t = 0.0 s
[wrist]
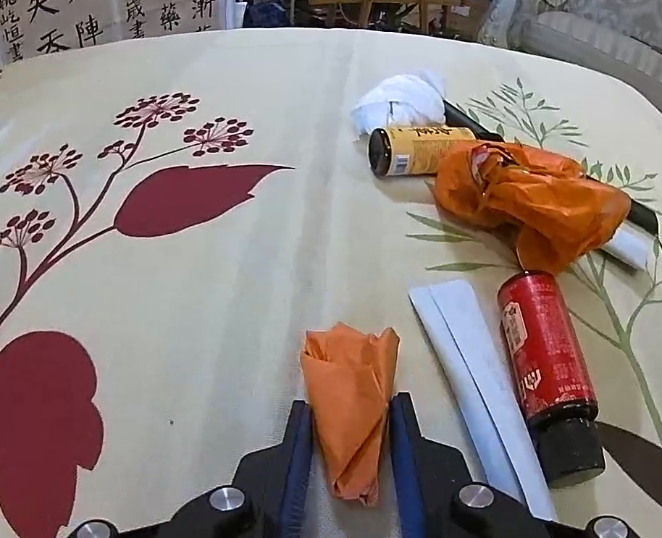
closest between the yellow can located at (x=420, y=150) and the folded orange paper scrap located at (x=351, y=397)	The folded orange paper scrap.
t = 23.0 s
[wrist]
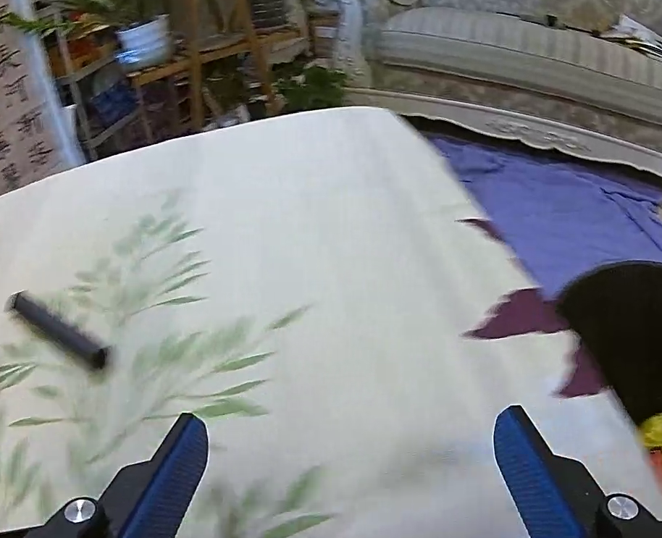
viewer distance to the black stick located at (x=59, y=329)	193 mm.
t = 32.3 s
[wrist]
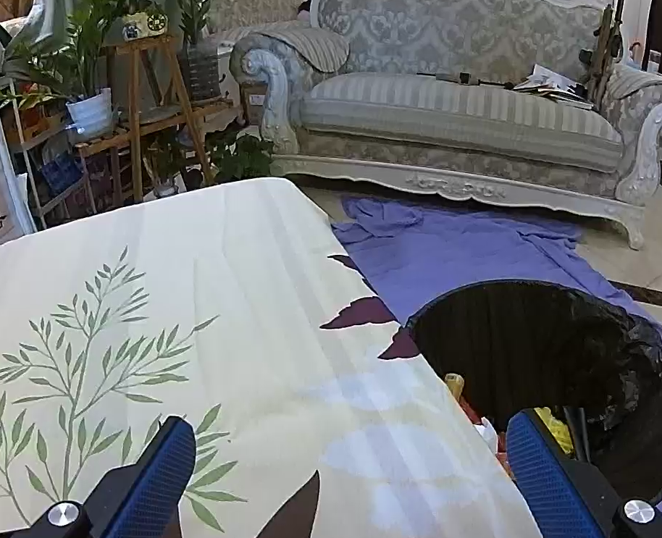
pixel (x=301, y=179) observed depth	1941 mm.
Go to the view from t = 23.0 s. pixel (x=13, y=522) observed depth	123 mm.
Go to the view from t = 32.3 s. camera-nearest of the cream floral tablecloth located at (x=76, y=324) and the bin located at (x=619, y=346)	The cream floral tablecloth.
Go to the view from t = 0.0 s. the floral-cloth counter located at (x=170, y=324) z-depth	147 mm.
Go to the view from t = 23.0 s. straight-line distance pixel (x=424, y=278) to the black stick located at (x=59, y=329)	184 mm.
